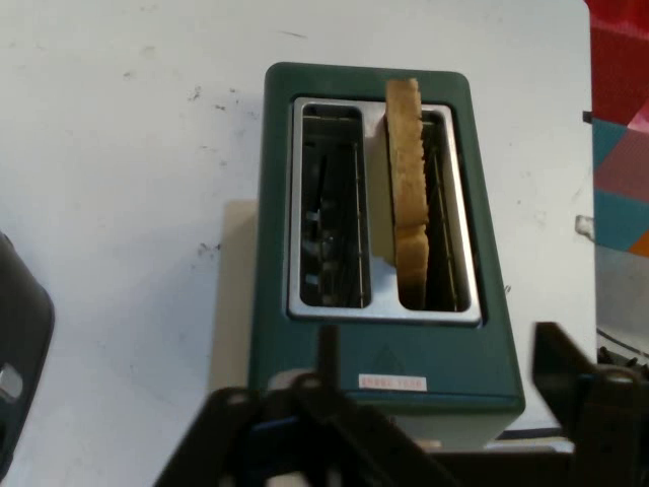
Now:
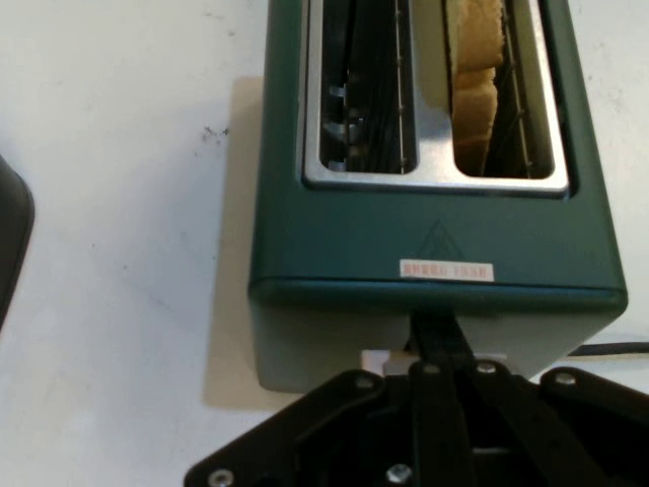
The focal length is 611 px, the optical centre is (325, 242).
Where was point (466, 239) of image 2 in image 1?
[407, 359]
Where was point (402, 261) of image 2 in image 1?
[360, 375]
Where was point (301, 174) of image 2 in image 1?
[286, 308]
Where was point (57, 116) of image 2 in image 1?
[74, 234]
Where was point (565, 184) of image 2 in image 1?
[478, 316]
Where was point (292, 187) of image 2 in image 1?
[279, 318]
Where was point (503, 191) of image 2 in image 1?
[433, 321]
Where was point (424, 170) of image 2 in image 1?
[377, 305]
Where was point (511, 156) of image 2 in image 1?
[445, 286]
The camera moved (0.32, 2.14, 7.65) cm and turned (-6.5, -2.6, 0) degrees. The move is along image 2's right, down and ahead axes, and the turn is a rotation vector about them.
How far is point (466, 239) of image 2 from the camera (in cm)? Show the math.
Match in image 1: (407, 359)
Lens distortion: small
With the camera's turn undone = (407, 359) rotated by (6.5, 2.6, 0) degrees = (434, 289)
Disparity in y = 289 - 239 = 50 px
Pixels from centre = 289 - 242 = 47 px
Depth = (focal length * move down - pixels from centre * move ahead) / disparity = (611 * 2.14 - 47 * 7.65) / 50 = (1307.54 - 359.55) / 50 = 947.99 / 50 = 19.0 cm
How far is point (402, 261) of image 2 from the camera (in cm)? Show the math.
Match in image 1: (360, 375)
Lens distortion: small
With the camera's turn undone = (360, 375) rotated by (6.5, 2.6, 0) degrees = (387, 304)
Disparity in y = 304 - 261 = 43 px
Pixels from centre = 304 - 242 = 62 px
Depth = (focal length * move down - pixels from centre * move ahead) / disparity = (611 * 2.14 - 62 * 7.65) / 43 = (1307.54 - 474.3) / 43 = 833.24 / 43 = 19.4 cm
